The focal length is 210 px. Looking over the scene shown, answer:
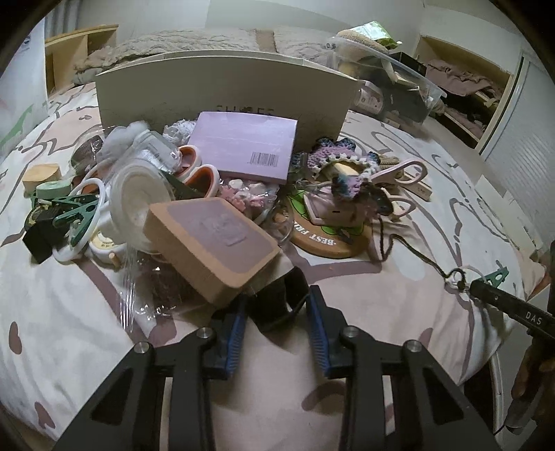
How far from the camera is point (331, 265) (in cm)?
15.9

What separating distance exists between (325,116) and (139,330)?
0.890 ft

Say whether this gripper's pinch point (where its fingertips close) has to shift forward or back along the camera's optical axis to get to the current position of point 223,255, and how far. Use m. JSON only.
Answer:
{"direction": "back", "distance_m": 0.033}

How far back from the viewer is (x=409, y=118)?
1.610 feet

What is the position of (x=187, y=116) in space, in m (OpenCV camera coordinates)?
(-0.097, -0.135, 0.195)

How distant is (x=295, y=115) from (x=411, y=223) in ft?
0.611

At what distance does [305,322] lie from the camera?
4.89 inches

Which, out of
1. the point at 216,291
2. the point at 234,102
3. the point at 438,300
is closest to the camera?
the point at 216,291

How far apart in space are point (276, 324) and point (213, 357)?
2.20 inches

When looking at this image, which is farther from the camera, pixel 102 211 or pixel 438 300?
pixel 438 300

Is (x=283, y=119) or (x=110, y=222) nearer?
(x=110, y=222)

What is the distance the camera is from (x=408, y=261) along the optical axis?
17.4 cm

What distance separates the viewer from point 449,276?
0.166 meters

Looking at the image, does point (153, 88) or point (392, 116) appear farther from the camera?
point (392, 116)

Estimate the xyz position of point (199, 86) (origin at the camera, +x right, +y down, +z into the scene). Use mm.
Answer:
(-79, -158, 170)

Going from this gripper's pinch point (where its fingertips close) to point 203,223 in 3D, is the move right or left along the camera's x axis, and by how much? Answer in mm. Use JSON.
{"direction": "left", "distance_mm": 37}

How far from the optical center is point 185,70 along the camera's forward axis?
152mm

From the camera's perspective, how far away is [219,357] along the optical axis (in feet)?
0.219

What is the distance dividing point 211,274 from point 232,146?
12.4 cm

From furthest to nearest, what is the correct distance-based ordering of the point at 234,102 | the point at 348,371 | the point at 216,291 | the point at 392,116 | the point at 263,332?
the point at 392,116
the point at 234,102
the point at 263,332
the point at 216,291
the point at 348,371

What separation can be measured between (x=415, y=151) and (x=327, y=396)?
54.1cm

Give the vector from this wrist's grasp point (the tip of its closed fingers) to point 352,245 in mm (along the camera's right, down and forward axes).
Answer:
(65, -28, 42)

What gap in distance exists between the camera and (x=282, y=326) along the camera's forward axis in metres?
0.120

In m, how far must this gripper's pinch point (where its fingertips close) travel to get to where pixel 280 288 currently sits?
0.020

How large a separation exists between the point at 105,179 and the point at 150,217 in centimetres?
12.7

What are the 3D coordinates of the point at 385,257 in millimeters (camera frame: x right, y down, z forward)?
(100, 18, 174)

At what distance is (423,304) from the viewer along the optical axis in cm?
14.3
